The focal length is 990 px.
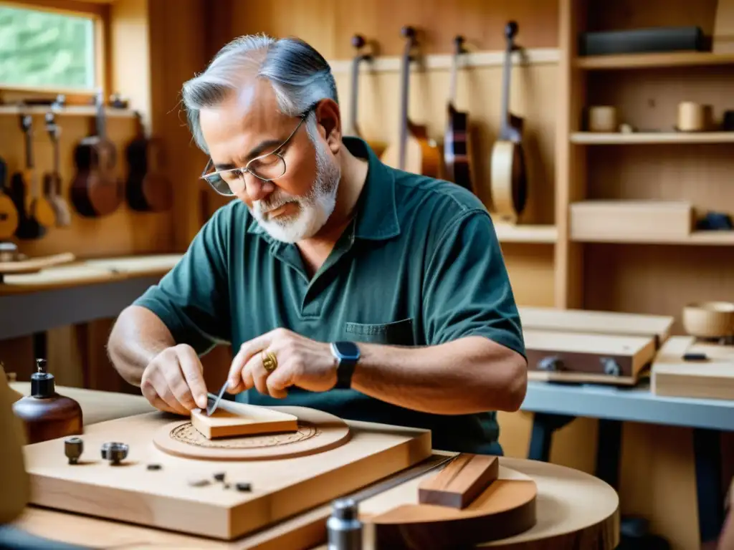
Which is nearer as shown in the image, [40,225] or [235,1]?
[40,225]

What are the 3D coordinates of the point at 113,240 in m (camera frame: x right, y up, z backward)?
(-1.17, 0.16, -4.56)

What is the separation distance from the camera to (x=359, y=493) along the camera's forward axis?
1.32 meters

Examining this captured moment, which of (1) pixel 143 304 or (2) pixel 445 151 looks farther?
(2) pixel 445 151

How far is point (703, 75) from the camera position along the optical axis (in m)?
3.72

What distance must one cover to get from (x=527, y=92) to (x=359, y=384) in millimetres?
2675

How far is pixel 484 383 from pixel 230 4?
11.8 feet

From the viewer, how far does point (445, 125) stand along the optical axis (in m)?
4.21

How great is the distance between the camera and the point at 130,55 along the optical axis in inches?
182

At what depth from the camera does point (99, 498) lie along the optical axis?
1.26 meters

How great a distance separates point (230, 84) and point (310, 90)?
166 mm

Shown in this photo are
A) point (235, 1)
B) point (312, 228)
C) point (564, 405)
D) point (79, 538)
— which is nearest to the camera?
point (79, 538)

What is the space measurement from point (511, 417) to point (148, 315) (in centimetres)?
203

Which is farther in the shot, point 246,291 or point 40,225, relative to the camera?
point 40,225

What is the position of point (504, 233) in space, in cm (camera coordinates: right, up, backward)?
(55, 17, -393)

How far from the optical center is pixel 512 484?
52.8 inches

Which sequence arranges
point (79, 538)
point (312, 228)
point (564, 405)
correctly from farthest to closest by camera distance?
point (564, 405)
point (312, 228)
point (79, 538)

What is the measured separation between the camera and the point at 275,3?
4.71 meters

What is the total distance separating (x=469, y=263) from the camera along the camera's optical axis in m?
1.90

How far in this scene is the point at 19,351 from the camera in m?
3.94

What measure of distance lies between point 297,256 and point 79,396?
576mm

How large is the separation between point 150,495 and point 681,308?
118 inches

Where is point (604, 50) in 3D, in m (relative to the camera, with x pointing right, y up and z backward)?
(0.88, 0.84, -3.67)
